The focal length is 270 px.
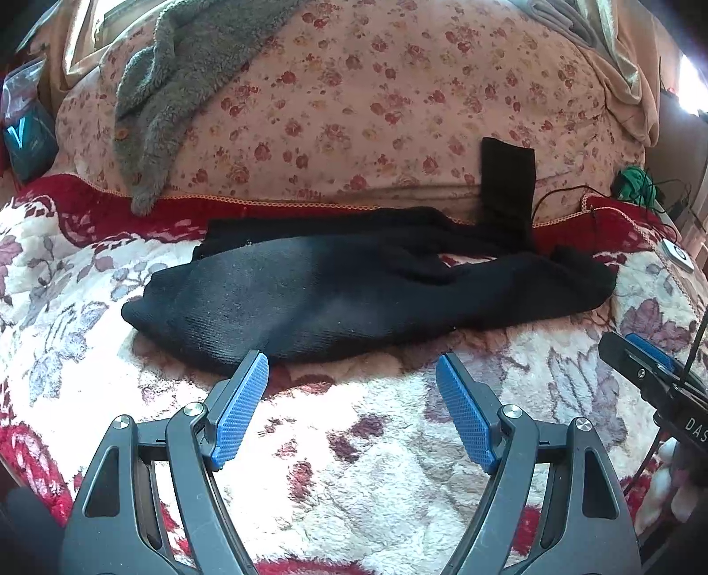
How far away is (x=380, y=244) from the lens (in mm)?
262

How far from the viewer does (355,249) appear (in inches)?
9.70

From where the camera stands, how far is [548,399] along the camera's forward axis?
169mm

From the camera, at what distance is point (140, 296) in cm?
21.9

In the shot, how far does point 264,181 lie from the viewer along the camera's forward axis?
0.387 meters

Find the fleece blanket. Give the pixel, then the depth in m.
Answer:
[354, 442], 0.150 m

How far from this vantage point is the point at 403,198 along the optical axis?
397 mm

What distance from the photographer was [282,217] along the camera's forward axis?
0.371 m

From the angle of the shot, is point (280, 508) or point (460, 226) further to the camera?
point (460, 226)

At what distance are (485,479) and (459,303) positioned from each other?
134 mm

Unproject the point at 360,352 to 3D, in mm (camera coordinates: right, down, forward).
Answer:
(7, 44, 188)

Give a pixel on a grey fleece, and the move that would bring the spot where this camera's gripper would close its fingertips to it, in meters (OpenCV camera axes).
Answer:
(176, 89), offset (-0.300, -0.381, 0.169)

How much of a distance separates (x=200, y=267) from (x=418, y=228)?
236 millimetres

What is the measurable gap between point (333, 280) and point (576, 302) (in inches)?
11.14

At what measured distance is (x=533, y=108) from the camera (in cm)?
36.3

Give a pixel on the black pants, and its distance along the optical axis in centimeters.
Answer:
[354, 291], 22.1 centimeters

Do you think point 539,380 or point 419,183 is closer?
point 539,380

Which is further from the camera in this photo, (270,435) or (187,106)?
(187,106)

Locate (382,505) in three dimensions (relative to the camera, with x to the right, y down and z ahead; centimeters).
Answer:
(1.9, 12.6, 12.1)

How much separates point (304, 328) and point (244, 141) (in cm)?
35.0
